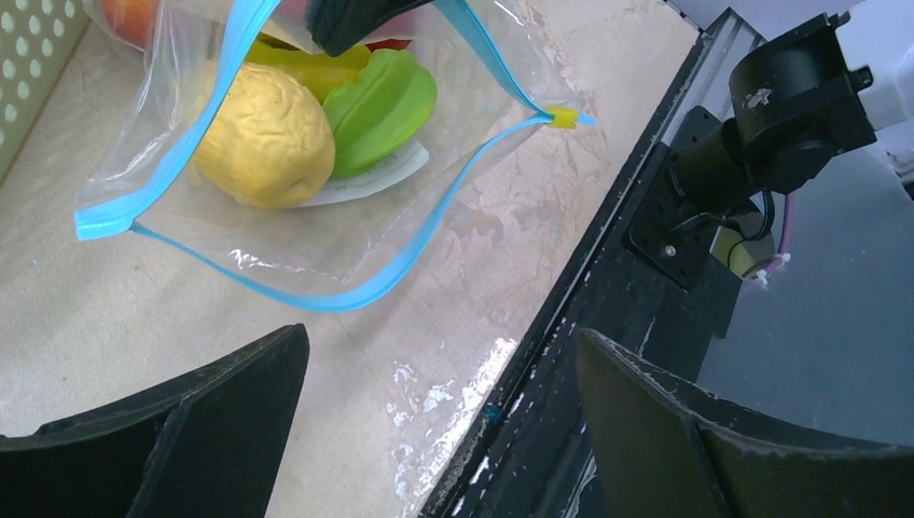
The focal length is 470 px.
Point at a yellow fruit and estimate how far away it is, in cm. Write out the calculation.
Position in the image: (264, 155)
Opposite edges: (242, 202), (303, 88)
Size in the image = sqrt((303 - 242)**2 + (202 - 88)**2) = 129 px
True size ~ 6.6 cm
Depth = focal length * true size / size in the image = 470 * 6.6 / 129 = 24.0 cm
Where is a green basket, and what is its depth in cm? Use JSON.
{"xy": [42, 24], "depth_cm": 24.1}
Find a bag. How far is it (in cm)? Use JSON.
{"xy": [321, 254], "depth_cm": 28.8}
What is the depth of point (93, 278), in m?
0.241
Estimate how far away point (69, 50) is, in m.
0.270
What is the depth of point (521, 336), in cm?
31.6
